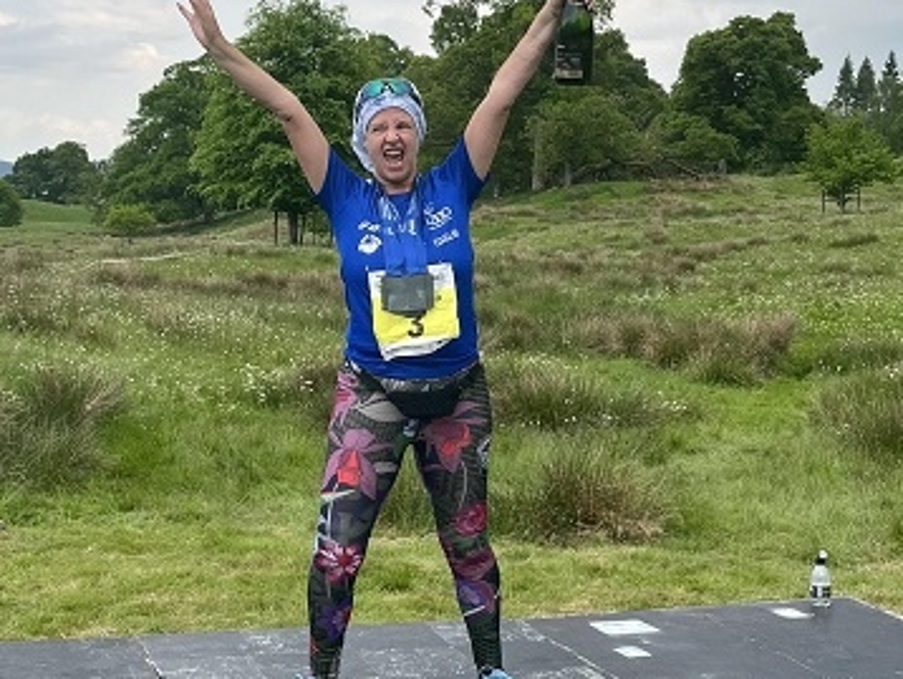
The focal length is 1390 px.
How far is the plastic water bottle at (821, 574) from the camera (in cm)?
584.4
